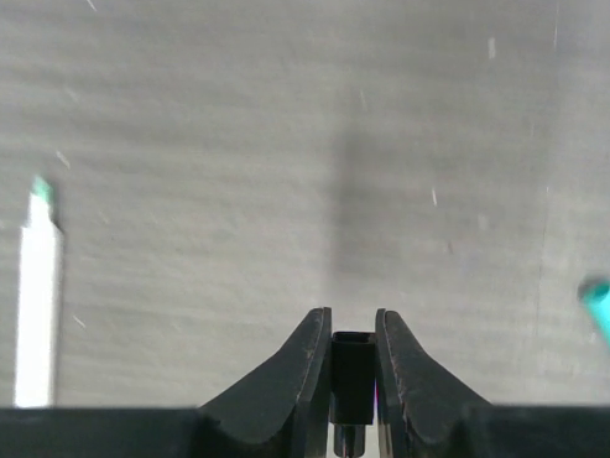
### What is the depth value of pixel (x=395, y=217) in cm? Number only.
20.8

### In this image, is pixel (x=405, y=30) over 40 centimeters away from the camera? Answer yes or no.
No.

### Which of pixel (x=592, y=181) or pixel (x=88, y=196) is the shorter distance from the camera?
pixel (x=592, y=181)

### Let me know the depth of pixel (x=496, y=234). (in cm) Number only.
20.1

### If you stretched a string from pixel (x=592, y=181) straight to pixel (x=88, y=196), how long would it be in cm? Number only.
20.1

